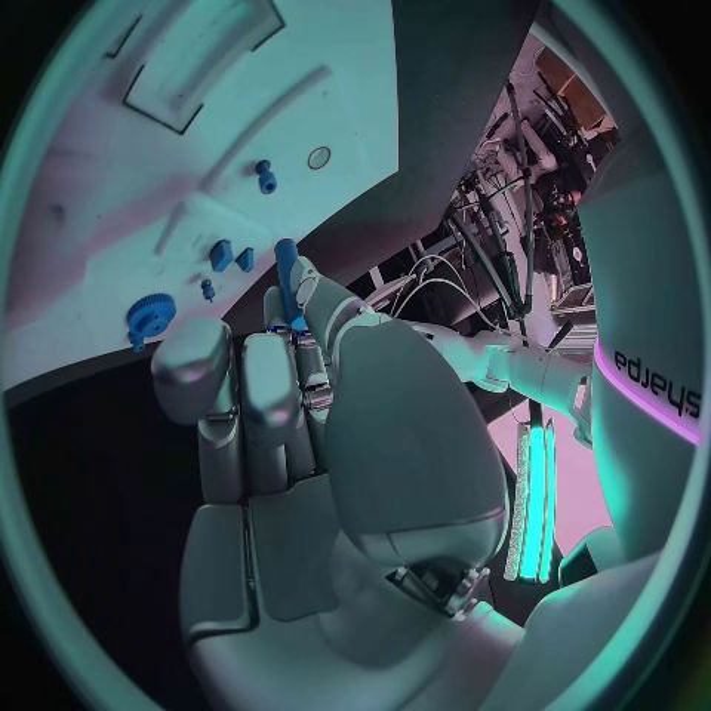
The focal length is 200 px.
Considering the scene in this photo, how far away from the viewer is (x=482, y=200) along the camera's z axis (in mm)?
494

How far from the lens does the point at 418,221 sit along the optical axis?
43.5cm

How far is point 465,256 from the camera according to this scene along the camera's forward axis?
1.166m

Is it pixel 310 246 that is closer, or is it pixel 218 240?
pixel 218 240

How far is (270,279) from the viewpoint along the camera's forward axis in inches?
12.36

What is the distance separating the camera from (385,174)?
0.214 m

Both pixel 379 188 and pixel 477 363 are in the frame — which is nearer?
pixel 379 188

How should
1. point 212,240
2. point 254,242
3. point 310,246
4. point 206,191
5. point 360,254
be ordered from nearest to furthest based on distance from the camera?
point 206,191 → point 212,240 → point 254,242 → point 310,246 → point 360,254

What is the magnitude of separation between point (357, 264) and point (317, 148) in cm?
39.1

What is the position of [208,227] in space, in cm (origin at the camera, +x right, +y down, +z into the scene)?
(-12.5, -9.1, 13.6)

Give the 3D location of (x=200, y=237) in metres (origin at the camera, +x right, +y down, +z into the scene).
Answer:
(-0.135, -0.086, 0.139)

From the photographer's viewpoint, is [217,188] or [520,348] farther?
[520,348]

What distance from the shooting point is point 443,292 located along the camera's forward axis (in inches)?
53.57

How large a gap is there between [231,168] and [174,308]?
0.160 m

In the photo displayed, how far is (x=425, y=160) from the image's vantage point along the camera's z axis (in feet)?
0.713

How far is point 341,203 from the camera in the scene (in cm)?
23.1

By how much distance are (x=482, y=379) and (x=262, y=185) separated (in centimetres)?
48.2

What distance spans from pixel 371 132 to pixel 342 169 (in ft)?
0.141

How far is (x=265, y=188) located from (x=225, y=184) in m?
0.033

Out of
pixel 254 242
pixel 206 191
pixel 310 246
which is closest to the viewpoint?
pixel 206 191

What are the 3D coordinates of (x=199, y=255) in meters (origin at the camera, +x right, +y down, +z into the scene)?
(-0.150, -0.080, 0.155)

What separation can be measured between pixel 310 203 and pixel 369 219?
6.04 inches

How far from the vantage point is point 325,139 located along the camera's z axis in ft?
0.414
